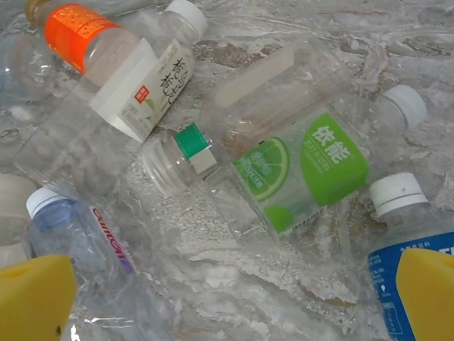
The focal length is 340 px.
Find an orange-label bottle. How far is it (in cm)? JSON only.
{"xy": [72, 25], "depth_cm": 30.8}
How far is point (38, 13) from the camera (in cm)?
36.0
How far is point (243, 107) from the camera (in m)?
0.281
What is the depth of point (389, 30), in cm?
31.7
